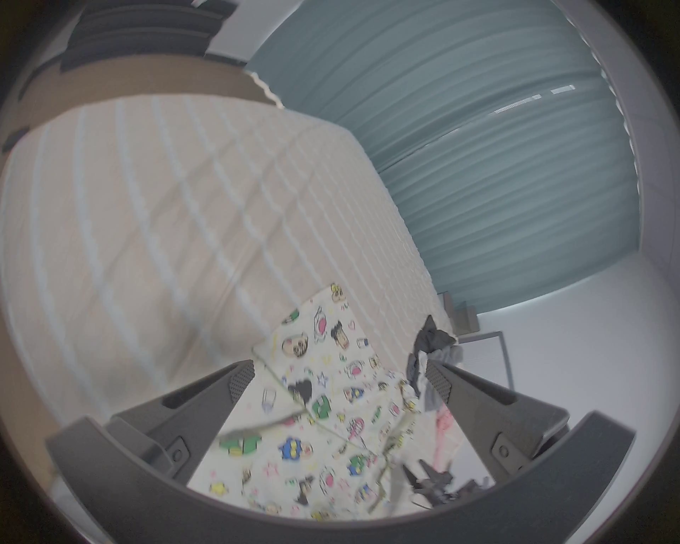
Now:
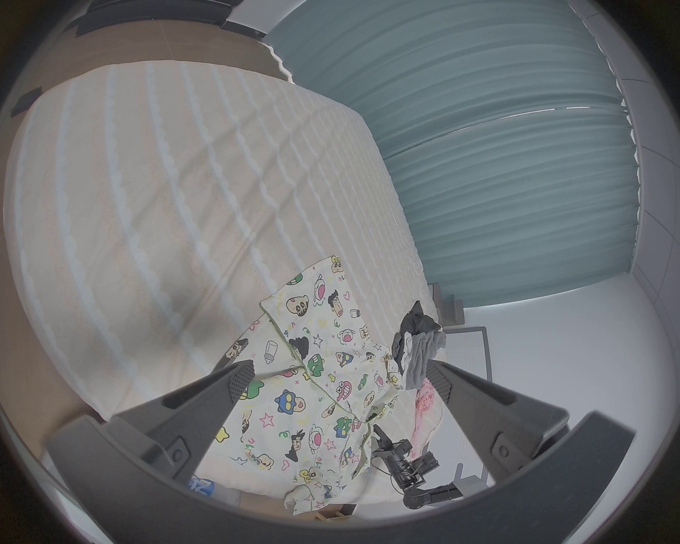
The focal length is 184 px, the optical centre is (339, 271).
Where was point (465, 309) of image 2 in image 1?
[479, 315]
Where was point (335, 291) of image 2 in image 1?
[338, 322]
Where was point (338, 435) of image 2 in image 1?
[352, 473]
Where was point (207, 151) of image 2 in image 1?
[182, 186]
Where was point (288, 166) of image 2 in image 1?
[274, 192]
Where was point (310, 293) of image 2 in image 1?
[309, 329]
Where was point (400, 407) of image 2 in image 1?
[420, 431]
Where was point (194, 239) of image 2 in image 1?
[171, 286]
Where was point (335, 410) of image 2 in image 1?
[348, 449]
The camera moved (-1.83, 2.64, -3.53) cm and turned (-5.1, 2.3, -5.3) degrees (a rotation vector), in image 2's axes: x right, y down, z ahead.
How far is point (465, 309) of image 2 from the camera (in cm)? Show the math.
Same point in image 1: (479, 315)
Lens distortion: too large to triangulate
Depth by eye ≈ 171.6 cm
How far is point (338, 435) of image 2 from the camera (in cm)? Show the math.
Same point in image 1: (352, 473)
Lens distortion: too large to triangulate
Depth by eye ≈ 32.0 cm
